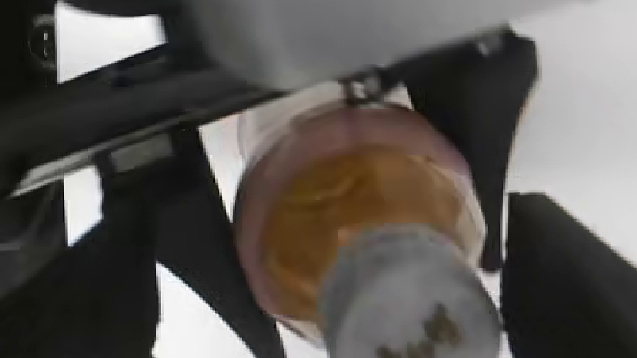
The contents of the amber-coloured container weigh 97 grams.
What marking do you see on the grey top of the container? There are dark brownish marks on the grey top.
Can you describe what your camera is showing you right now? I'm looking down at a rounded, bottle-like container with amber and pinkish tones and a grey top. Dark gripper parts surround it, and the background is a plain, pale surface. The view is rather blurry.
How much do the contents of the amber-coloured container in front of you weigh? The contents weigh 97 grams.
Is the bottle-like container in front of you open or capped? Capped
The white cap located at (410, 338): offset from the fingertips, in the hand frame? Right: 0.011 m, down: 0.004 m and back: 0.017 m.
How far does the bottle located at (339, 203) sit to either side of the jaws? Right: 0.001 m.
